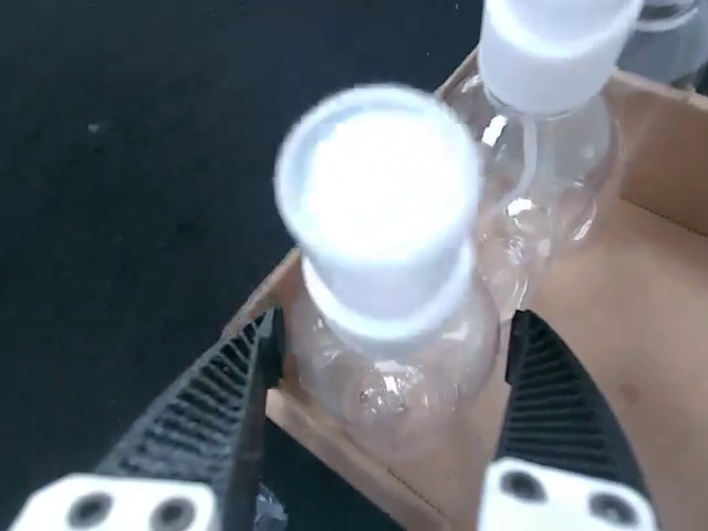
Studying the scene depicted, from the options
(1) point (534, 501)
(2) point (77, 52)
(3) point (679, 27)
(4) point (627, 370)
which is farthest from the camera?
(2) point (77, 52)

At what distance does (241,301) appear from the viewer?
200 millimetres

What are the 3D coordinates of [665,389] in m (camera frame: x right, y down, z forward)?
(0.104, 0.043, 0.166)

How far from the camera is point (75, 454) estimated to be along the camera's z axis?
0.598 ft

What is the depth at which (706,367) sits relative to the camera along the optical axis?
0.548 feet

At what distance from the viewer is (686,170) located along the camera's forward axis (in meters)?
0.167

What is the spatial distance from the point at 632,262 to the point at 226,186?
0.168 metres

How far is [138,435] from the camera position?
78 millimetres

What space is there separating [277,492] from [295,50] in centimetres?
20.4

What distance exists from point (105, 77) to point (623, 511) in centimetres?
28.8

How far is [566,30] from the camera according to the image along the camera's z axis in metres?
0.075

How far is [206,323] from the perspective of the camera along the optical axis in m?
0.198

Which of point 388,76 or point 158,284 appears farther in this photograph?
point 388,76

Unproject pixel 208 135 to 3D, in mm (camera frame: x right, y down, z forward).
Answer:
(-67, -60, 239)

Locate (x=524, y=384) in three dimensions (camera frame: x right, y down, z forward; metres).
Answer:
(0.036, 0.025, 0.103)

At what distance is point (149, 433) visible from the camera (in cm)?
7.9

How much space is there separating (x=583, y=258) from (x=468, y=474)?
0.293ft

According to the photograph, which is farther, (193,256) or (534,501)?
(193,256)

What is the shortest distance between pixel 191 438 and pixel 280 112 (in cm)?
18.9

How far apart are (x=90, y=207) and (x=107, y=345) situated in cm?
6.9

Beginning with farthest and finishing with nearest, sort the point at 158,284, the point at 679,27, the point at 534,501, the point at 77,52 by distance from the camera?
the point at 77,52 > the point at 158,284 > the point at 679,27 > the point at 534,501

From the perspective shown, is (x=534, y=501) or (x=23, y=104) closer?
(x=534, y=501)

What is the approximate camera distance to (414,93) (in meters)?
0.235
